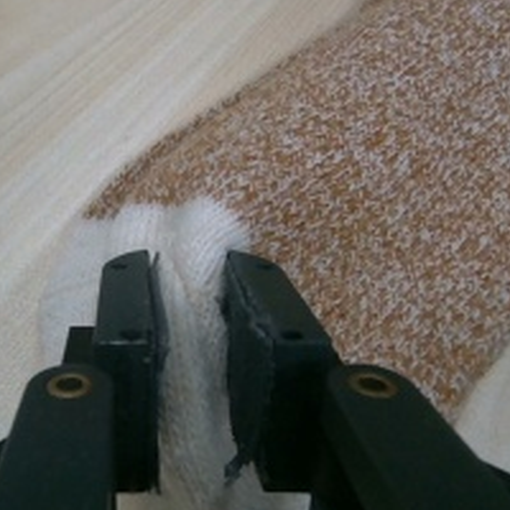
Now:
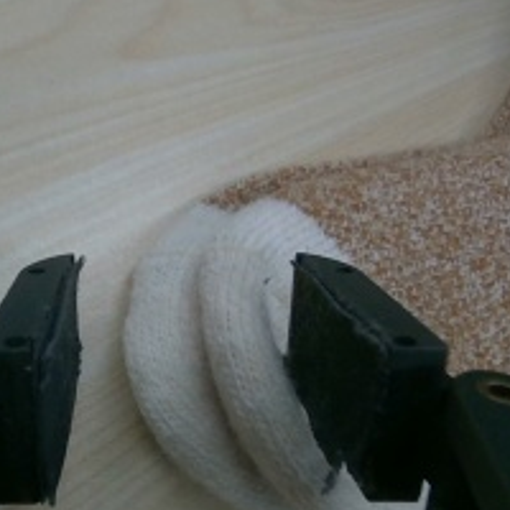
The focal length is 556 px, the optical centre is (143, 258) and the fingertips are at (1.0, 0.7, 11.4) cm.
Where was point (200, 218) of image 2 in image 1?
[81, 238]
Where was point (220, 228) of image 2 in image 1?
[101, 245]
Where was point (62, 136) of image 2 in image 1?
out of view
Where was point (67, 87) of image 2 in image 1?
out of view
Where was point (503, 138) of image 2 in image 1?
[378, 3]
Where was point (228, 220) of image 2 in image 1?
[107, 232]
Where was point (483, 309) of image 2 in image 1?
[389, 190]
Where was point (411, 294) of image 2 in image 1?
[289, 213]
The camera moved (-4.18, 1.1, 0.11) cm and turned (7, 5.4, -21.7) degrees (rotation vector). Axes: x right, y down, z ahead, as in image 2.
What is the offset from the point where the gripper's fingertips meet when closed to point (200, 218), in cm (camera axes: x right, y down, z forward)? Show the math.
Same point in image 1: (81, 238)
Lens distortion: small
With the camera's turn undone = (81, 238) rotated by (-7, -5.4, 21.7) degrees = (28, 273)
Shift in x = 28 − 200 = -172 px
Pixels from centre = 28 − 143 = -115 px
Depth = (focal length × move right − pixels from centre × move ahead) / shift = (556 × (-4.18) − (-115) × 0.11) / (-172) = (-2324.08 − (-12.65)) / (-172) = -2311.43 / (-172) = 13.4 cm
Right of the camera = (x − centre x) × depth / focal length = (200 − 143) × 13.4 / 556 = 1.4 cm
Down from the camera = (y − centre y) × depth / focal length = (218 − 258) × 13.4 / 556 = -1.0 cm
Offset = (right, down, depth) − fingertips = (1.4, -1.0, 13.4) − (1.0, 0.7, 11.4) = (0.4, -1.7, 2.0) cm
Is that point where the fingertips would close? no
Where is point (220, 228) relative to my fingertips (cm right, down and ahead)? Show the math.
Same point in image 1: (101, 245)
Lens distortion: small
With the camera's turn undone = (101, 245) rotated by (-7, -5.4, 21.7) degrees = (44, 287)
Shift in x = 44 − 220 = -176 px
Pixels from centre = 44 − 143 = -99 px
Depth = (focal length × move right − pixels from centre × move ahead) / shift = (556 × (-4.18) − (-99) × 0.11) / (-176) = (-2324.08 − (-10.89)) / (-176) = -2313.19 / (-176) = 13.1 cm
Right of the camera = (x − centre x) × depth / focal length = (220 − 143) × 13.1 / 556 = 1.8 cm
Down from the camera = (y − centre y) × depth / focal length = (228 − 258) × 13.1 / 556 = -0.7 cm
Offset = (right, down, depth) − fingertips = (1.8, -0.7, 13.1) − (1.0, 0.7, 11.4) = (0.8, -1.4, 1.7) cm
Is that point where the fingertips would close? no
